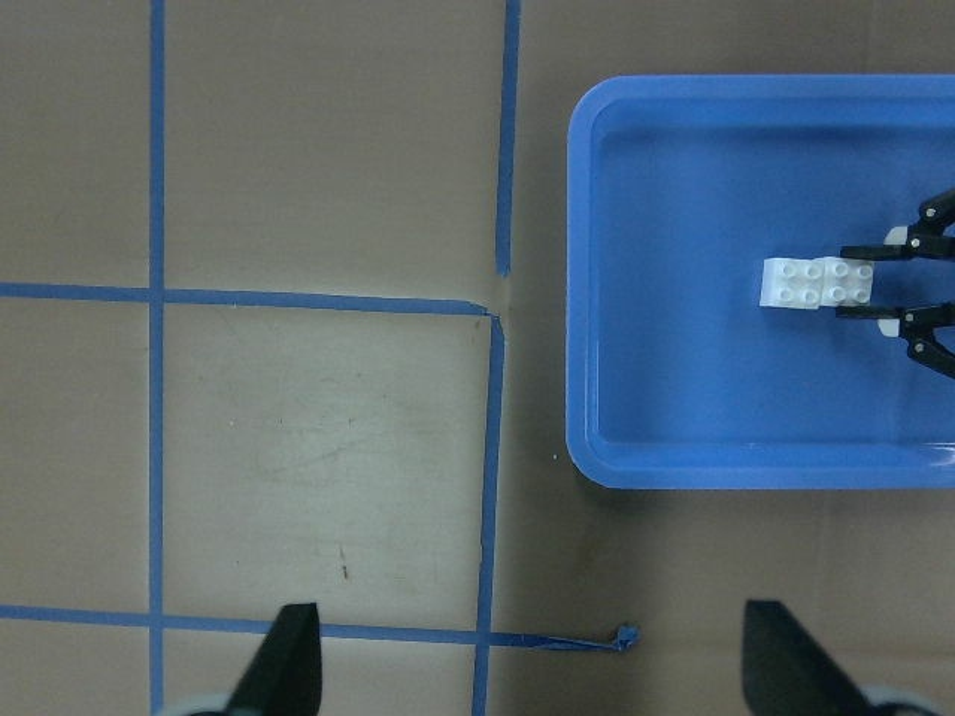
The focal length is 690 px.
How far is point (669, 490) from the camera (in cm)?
49.0
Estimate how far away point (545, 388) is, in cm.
48.6
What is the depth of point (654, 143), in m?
0.466
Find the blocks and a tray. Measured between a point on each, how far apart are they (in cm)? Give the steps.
Blocks: pixel (818, 284), depth ≈ 45.4 cm
Tray: pixel (687, 388), depth ≈ 48.3 cm
Gap in the image plane ≈ 10.4 cm
Depth gap = 48.3 - 45.4 = 2.9 cm
Distance = √(gap in the image plane² + depth gap²) = √(10.4² + 2.9²) = 10.8 cm
